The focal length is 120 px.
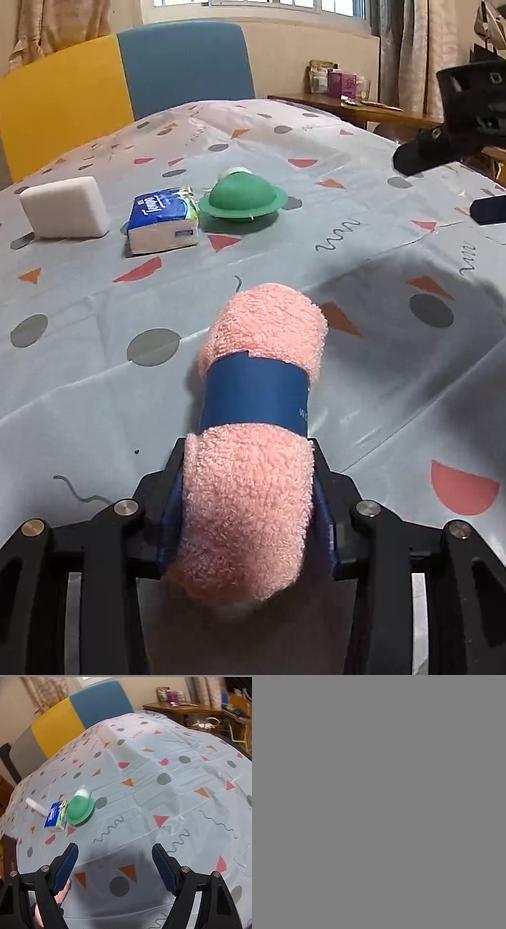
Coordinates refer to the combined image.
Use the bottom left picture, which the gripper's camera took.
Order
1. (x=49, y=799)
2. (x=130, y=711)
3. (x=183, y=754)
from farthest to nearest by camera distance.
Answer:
(x=130, y=711)
(x=49, y=799)
(x=183, y=754)

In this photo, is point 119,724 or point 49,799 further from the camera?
point 119,724

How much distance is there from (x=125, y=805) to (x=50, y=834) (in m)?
0.20

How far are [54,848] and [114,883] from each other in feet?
0.52

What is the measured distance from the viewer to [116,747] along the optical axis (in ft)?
1.14

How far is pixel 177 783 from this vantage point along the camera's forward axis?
0.22m

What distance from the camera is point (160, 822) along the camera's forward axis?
0.19m

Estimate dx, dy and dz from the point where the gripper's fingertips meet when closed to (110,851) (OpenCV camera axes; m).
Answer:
(-0.014, 0.033, 0.058)

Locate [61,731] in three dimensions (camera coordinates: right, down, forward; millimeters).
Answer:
(-462, -547, 673)

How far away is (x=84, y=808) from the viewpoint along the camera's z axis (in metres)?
0.22

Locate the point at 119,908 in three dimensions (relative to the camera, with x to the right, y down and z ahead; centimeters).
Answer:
(-0.4, 14.9, 11.9)

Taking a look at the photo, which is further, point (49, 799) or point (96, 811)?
point (49, 799)

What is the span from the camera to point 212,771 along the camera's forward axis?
216 mm

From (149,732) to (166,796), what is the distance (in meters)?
0.28

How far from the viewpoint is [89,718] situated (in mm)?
660

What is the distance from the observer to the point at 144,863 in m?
0.16

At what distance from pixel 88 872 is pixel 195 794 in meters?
0.24

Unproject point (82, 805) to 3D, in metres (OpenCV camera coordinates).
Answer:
(-0.085, 0.004, 0.225)

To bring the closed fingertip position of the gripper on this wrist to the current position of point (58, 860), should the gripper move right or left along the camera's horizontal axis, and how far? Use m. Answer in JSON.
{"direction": "left", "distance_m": 0.041}

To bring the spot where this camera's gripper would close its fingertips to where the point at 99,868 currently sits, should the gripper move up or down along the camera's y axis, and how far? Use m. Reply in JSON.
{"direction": "down", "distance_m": 0.060}

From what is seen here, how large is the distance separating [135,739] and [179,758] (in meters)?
0.16

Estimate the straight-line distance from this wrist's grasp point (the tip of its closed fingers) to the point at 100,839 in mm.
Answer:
86

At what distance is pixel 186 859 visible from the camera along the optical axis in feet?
0.46

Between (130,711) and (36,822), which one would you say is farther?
(130,711)

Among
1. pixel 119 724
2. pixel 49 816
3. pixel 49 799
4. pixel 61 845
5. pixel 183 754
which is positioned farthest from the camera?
pixel 119 724

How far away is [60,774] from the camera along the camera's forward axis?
44.3cm

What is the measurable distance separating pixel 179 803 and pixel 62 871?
0.20 meters
